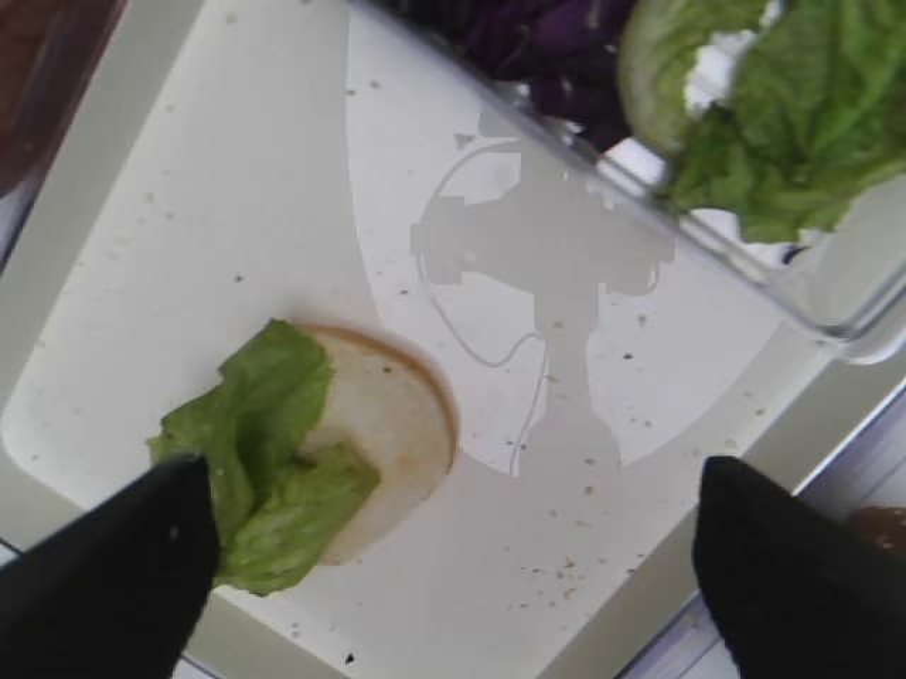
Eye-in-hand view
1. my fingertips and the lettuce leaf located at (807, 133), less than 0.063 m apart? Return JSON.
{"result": false}
